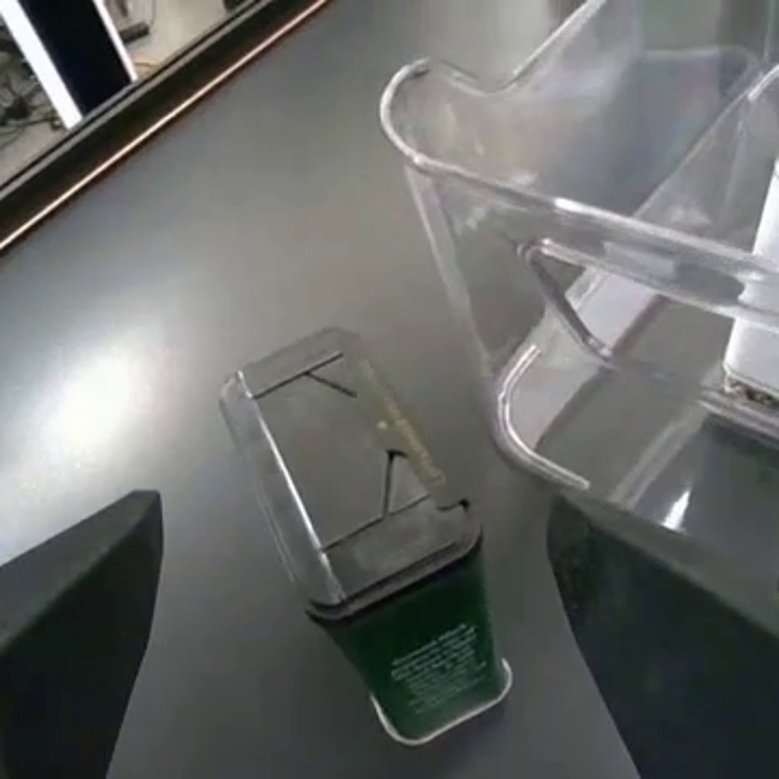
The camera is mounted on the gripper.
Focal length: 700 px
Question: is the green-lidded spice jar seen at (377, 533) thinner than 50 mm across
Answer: yes

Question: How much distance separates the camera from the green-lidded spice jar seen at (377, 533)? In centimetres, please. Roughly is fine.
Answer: 11

